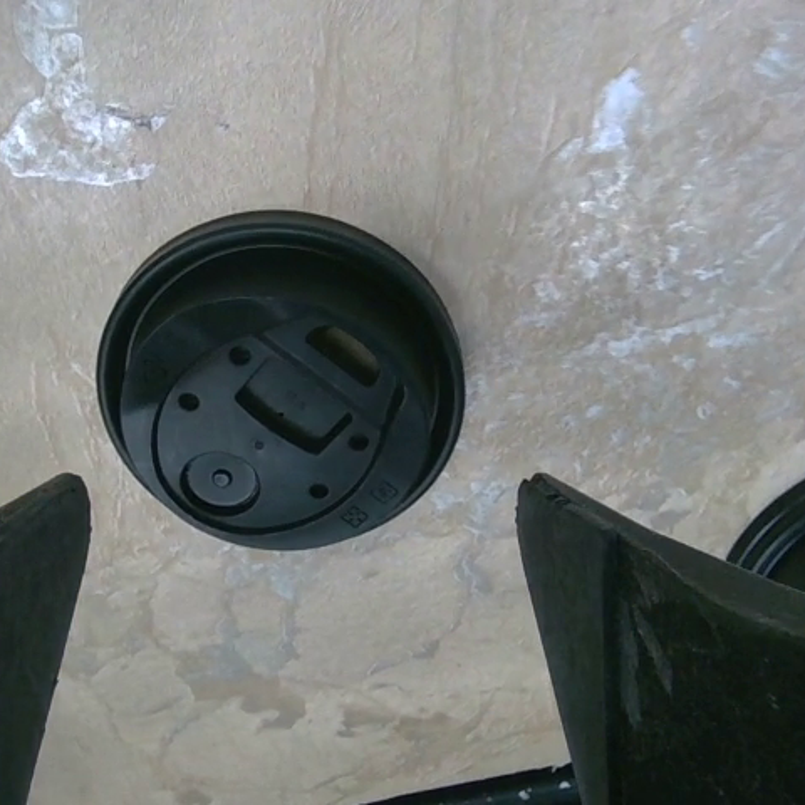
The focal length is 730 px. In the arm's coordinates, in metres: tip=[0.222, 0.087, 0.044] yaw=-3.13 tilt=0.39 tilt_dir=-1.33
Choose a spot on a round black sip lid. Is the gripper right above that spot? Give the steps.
Round black sip lid: pixel (284, 368)
Going straight down, the gripper lands at: (312, 434)
Gap right in the picture: about -0.006 m
Gap up in the picture: about 0.017 m
Picture right, in the arm's axes = (cos(yaw), sin(yaw)) = (cos(-3.13), sin(-3.13)) = (-1.000, -0.012)
Picture up, in the arm's axes = (-sin(yaw), cos(yaw)) = (0.012, -1.000)
Move = gap right * picture right + gap up * picture up = -0.006 * (-1.000, -0.012) + 0.017 * (0.012, -1.000) = (0.006, -0.017) m
Goal = tip + move = (0.222, 0.087) + (0.006, -0.017) = (0.228, 0.070) m
Distance to move = sqrt(0.006^2 + (-0.017)^2) = 0.018 m
Lined up (within 0.02 m)? 0.018 < 0.02, so yes
